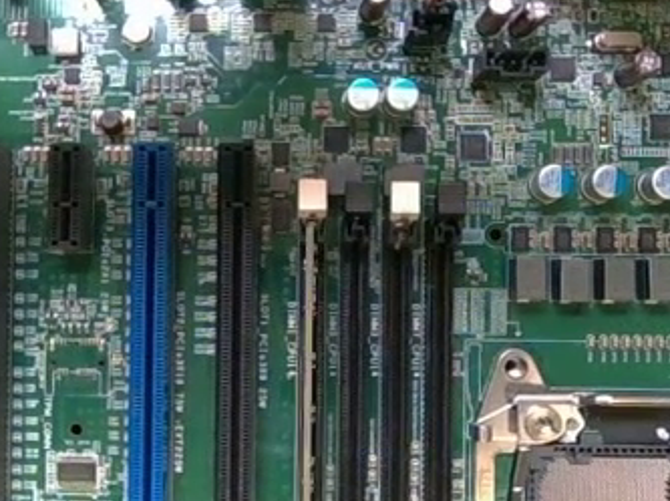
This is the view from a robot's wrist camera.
Measured from the camera, pixel (228, 3) is 20 cm away.
Relative to the camera, pixel (602, 485) sits at a depth of 20 cm.
The camera is separated from pixel (111, 250) by 19 cm.
The camera is separated from pixel (105, 157) by 19 cm.
